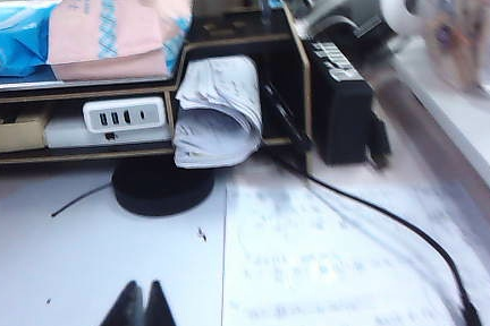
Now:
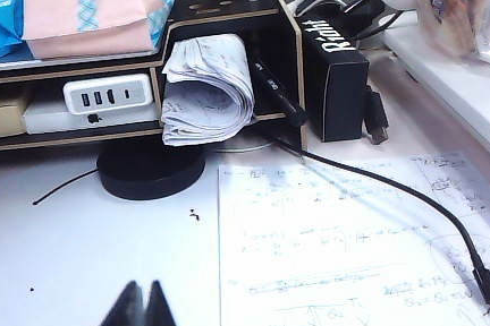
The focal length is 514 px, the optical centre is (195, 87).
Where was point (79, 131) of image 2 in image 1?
[97, 148]
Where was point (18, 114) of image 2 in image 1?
[40, 130]
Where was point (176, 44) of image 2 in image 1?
[190, 65]
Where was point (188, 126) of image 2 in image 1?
[199, 149]
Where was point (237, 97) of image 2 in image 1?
[246, 126]
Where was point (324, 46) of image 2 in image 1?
[333, 73]
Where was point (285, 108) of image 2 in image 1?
[292, 135]
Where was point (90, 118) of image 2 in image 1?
[107, 136]
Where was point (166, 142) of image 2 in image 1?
[177, 163]
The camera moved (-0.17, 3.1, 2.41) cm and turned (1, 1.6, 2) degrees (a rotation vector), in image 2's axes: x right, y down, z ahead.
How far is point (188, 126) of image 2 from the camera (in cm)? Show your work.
Same point in image 1: (199, 149)
Lens distortion: small
Corrected for the turn = (199, 149) rotated by (-1, -1.6, -2) degrees = (187, 158)
Shift in y = 158 − 126 = 32 px
Pixels from centre = 158 − 87 = 71 px
Depth = (focal length × move down − pixels from centre × move ahead) / shift = (514 × 3.1 − 71 × 2.41) / 32 = (1593.4 − 171.11) / 32 = 1422.29 / 32 = 44.4 cm
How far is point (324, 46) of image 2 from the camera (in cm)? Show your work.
Same point in image 1: (333, 73)
Lens distortion: small
Corrected for the turn = (333, 73) rotated by (-1, -1.6, -2) degrees = (317, 78)
Shift in y = 78 − 46 = 32 px
Pixels from centre = 78 − 87 = -9 px
Depth = (focal length × move down − pixels from centre × move ahead) / shift = (514 × 3.1 − (-9) × 2.41) / 32 = (1593.4 − (-21.69)) / 32 = 1615.09 / 32 = 50.5 cm
